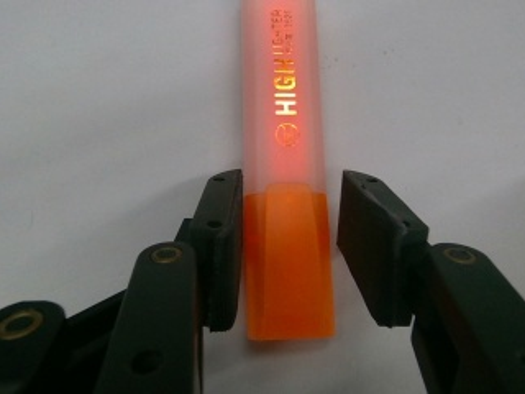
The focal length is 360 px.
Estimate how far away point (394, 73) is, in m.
0.129
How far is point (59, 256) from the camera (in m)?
0.106
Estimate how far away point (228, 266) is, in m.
0.074
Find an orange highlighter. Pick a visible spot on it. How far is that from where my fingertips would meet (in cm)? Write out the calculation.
Where the fingertips would meet: pixel (299, 203), depth ≈ 11.2 cm
Orange highlighter: pixel (289, 314), depth ≈ 9.4 cm
Ahead = object depth − fingertip depth = 9.4 − 11.2 = -1.8 cm
Right of the fingertips ≈ -0.4 cm
Down from the fingertips ≈ 2.9 cm
Straight-line distance = √(ahead² + right² + down²) = √((-1.8)² + (-0.4)² + 2.9²) = 3.4 cm
